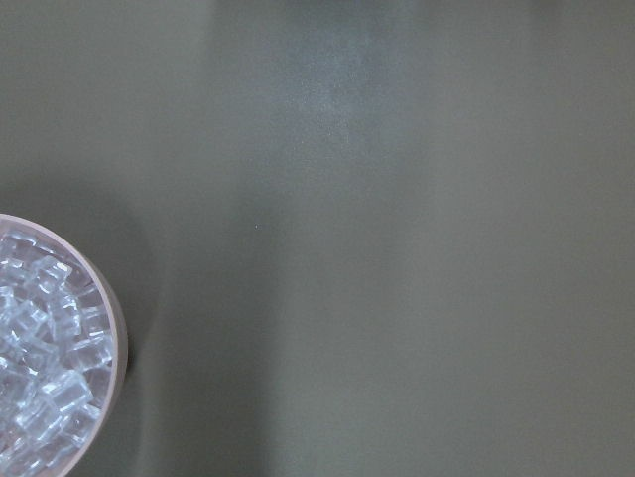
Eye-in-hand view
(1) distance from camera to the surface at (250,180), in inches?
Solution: 16.4 inches.
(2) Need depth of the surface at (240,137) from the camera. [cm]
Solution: 42.3 centimeters.
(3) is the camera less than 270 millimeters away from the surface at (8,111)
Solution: No.
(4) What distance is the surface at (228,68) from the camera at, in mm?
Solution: 433 millimeters.
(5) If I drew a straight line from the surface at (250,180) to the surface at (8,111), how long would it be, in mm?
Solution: 233 millimeters.
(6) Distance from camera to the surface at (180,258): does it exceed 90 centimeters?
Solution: No.
